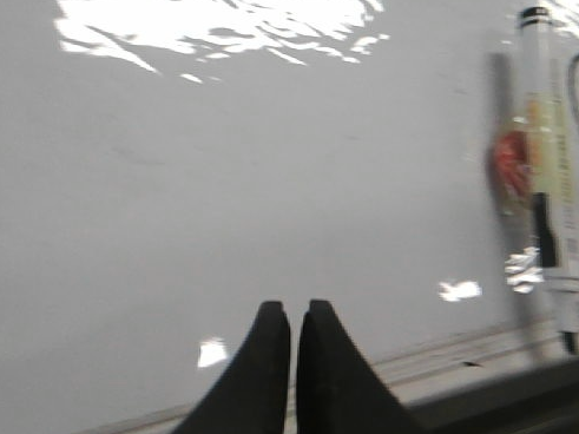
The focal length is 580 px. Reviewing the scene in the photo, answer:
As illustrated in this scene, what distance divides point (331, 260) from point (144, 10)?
0.114m

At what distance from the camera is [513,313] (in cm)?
23.6

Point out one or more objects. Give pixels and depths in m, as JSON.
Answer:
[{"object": "marker", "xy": [545, 153], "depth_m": 0.225}]

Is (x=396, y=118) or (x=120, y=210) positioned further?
(x=396, y=118)

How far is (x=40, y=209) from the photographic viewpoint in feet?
0.615

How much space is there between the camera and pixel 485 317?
23.1 centimetres

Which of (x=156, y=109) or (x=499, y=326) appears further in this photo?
(x=499, y=326)

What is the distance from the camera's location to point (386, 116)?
0.764ft

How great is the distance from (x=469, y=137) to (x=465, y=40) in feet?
0.148

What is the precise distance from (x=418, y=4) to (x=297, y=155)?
0.301 feet

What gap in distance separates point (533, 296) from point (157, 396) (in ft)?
0.499

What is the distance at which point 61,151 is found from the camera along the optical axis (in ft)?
0.629

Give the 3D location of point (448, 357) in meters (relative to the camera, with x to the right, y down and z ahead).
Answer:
(0.059, 0.052, 0.221)

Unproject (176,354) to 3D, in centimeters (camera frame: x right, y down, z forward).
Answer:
(-3.7, 4.4, 19.4)

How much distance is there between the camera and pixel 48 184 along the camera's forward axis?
0.621 feet

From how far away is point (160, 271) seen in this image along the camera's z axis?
0.645 feet

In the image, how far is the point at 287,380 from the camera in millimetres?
89

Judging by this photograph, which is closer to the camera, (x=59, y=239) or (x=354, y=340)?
(x=59, y=239)
